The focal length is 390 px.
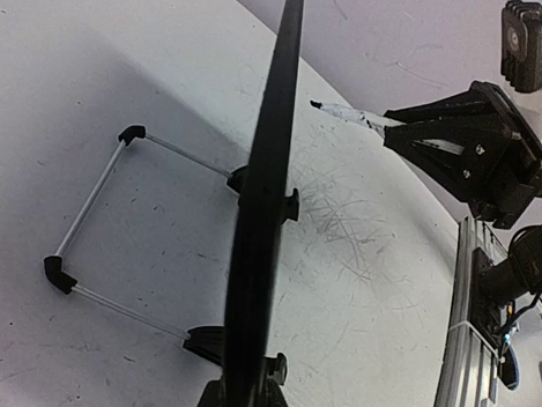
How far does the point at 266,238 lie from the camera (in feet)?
0.209

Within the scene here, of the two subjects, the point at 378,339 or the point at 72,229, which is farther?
the point at 378,339

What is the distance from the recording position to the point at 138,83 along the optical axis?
1.191 ft

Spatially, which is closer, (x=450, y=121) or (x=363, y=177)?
(x=450, y=121)

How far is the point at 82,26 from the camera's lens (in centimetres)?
36.3

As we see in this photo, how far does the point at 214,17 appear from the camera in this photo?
1.829 ft

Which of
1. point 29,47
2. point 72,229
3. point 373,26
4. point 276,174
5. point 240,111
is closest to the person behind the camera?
point 276,174

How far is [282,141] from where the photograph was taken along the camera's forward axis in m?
0.068

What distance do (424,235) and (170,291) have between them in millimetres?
414

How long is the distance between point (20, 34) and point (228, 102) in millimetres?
240

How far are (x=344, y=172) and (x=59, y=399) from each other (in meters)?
0.419

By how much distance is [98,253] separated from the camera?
24.1 centimetres

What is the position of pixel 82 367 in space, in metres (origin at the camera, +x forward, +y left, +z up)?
(0.193, 0.106, -0.094)

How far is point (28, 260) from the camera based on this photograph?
0.207 m

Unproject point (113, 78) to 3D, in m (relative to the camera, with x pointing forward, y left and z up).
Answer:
(0.346, 0.151, 0.121)

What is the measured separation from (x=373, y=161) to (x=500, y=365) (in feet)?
1.176

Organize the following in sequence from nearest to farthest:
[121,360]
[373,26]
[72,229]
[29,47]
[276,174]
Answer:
[276,174] → [121,360] → [72,229] → [29,47] → [373,26]

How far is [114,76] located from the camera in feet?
1.141

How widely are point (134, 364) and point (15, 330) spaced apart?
0.243ft

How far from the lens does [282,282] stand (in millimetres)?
327

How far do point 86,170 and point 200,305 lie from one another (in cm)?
13.1

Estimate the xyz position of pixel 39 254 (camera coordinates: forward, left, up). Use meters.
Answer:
(0.214, 0.143, -0.033)

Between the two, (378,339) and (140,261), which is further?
(378,339)
